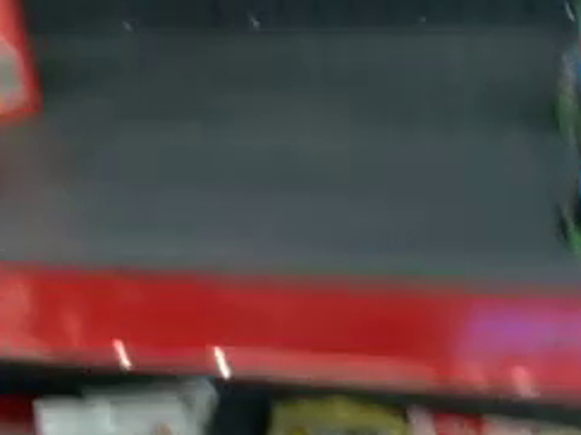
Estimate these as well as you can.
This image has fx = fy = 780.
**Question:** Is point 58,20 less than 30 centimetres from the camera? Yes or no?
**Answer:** no

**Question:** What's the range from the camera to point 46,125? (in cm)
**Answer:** I'd say 48.3 centimetres.

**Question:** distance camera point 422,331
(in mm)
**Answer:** It's roughly 329 millimetres from the lens.

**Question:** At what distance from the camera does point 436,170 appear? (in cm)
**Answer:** Around 40.9 centimetres.

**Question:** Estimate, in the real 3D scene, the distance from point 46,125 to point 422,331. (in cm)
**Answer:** Roughly 27.7 centimetres.

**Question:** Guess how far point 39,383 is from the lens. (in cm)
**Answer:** The camera is 84.3 centimetres from point 39,383.

